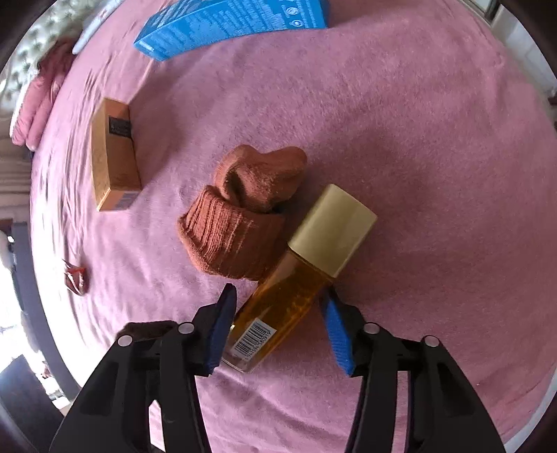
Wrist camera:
Query: Is the gold cap at [333, 231] further back in the scene than the orange box at [113, 156]?
Result: Nope.
Query: i need the depth for the point at [237, 80]
Result: About 12.3 cm.
Query: Which is farther away in this picture, the point at [434, 220] or the point at [222, 83]?
Result: The point at [222, 83].
Query: The orange sock at [240, 216] or the point at [186, 208]: which one is farther away from the camera?
Result: The point at [186, 208].
